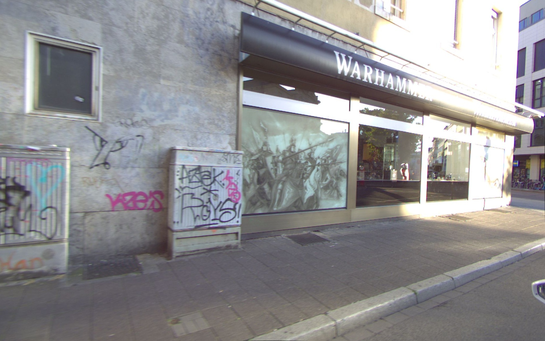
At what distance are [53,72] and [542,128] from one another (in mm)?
75870

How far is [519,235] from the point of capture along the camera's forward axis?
6542 mm

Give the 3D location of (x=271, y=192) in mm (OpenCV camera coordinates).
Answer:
(-58, 381, 5518)

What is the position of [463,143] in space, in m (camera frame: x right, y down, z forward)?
(6.85, -1.03, 10.14)

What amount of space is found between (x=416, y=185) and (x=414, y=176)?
0.28 metres

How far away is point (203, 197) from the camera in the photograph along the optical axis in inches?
172

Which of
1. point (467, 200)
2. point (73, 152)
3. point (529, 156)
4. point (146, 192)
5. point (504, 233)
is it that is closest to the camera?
point (73, 152)

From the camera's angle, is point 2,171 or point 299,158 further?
point 299,158

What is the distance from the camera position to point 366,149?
13647 millimetres

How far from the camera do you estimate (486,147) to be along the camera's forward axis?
437 inches

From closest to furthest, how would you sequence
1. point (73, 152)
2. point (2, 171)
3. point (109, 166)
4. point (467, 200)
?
point (2, 171) → point (73, 152) → point (109, 166) → point (467, 200)

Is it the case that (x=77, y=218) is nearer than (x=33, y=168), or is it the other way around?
(x=33, y=168)

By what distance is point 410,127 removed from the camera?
795cm

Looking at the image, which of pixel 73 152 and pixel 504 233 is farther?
pixel 504 233

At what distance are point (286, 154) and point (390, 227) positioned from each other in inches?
122

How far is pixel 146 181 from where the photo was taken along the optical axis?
4.23 meters

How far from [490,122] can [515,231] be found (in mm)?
4905

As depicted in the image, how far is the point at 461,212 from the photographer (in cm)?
941

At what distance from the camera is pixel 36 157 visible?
323 cm

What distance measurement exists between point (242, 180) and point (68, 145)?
262 cm

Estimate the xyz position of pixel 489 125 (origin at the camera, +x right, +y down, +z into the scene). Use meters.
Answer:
(8.26, -1.75, 10.72)

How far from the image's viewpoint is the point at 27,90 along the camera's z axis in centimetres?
343

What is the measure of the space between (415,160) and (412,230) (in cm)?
269
